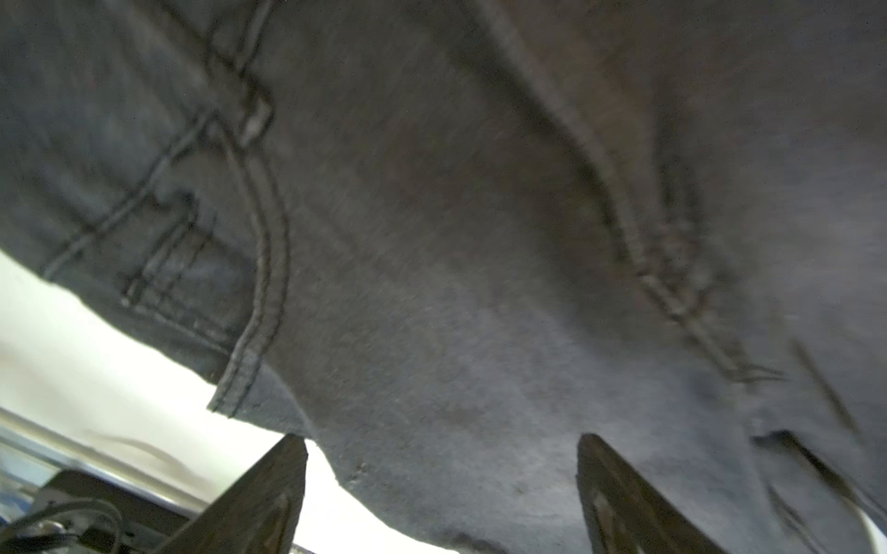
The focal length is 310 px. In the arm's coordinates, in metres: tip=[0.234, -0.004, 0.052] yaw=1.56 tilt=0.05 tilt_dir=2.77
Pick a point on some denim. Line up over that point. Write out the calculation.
Denim: at (479, 240)
Spot straight below the gripper: (437, 375)
Gap right in the picture ≈ 0.014 m
Gap up in the picture ≈ 0.052 m
Picture right, in the arm's axes = (cos(yaw), sin(yaw)) = (cos(1.56), sin(1.56)) = (0.011, 1.000)
Picture up, in the arm's axes = (-sin(yaw), cos(yaw)) = (-1.000, 0.011)
Move = gap right × picture right + gap up × picture up = 0.014 × (0.011, 1.000) + 0.052 × (-1.000, 0.011) = (-0.052, 0.015) m
New position = tip + move = (0.234, -0.004) + (-0.052, 0.015) = (0.182, 0.011) m
Length of the move = √((-0.052)² + 0.015²) = 0.054 m
Lined up before the move (within 0.02 m)? 0.054 ≥ 0.02, so no
